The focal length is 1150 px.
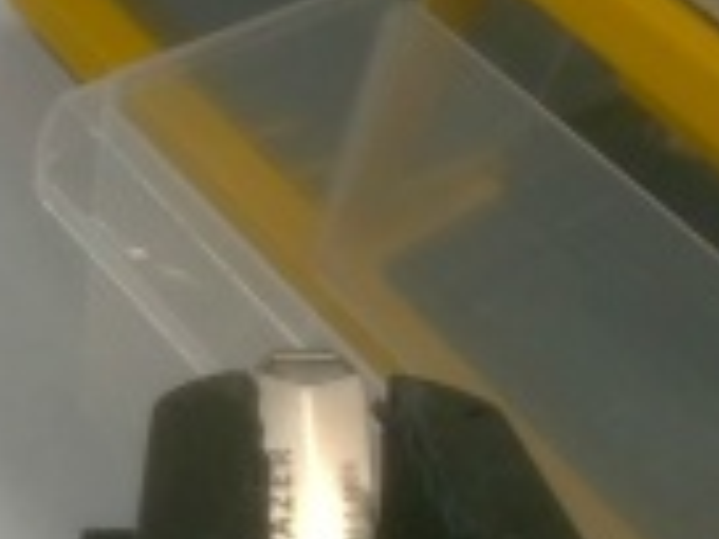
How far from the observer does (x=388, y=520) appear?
3.46 inches

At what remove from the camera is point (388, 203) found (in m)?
0.249

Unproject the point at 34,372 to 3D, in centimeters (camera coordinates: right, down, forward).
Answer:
(-7.5, 2.4, 25.7)

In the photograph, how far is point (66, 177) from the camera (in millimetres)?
168

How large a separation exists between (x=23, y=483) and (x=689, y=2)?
157mm

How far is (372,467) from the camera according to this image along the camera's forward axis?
93mm

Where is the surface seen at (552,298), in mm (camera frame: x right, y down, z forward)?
(37, 6, 234)

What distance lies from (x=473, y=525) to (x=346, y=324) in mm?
189

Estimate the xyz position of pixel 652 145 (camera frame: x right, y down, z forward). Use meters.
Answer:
(0.050, -0.021, 0.211)

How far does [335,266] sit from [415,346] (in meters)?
0.025

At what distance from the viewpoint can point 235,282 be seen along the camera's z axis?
5.91 inches

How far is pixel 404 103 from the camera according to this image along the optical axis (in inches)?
8.94

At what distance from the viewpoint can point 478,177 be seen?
0.228 meters

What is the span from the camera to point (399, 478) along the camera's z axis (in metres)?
0.087

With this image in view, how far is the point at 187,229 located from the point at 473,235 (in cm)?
9.4

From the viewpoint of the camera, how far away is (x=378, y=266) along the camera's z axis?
0.261 m
